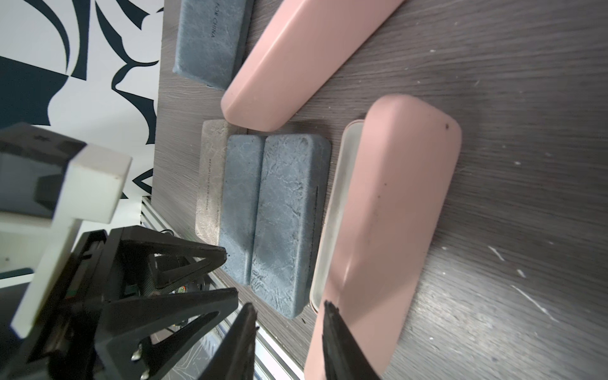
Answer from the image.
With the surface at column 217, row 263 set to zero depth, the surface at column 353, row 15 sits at -6.1 cm.
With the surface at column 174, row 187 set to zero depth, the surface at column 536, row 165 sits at -36.6 cm.
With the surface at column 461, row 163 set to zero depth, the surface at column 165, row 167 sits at 38.6 cm.
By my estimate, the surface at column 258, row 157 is 22.2 cm from the camera.
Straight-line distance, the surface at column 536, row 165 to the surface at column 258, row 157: 20.1 cm.
